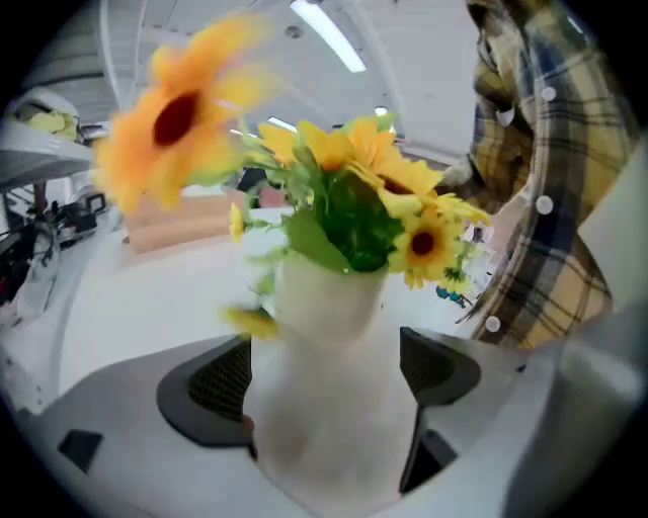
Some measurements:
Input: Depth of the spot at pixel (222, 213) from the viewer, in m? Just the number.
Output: 0.259
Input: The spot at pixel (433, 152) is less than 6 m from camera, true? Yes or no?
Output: yes
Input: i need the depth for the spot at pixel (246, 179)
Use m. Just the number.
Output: 1.778
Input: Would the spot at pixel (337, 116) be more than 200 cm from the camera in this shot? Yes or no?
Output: yes
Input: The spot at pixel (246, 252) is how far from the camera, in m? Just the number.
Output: 0.241
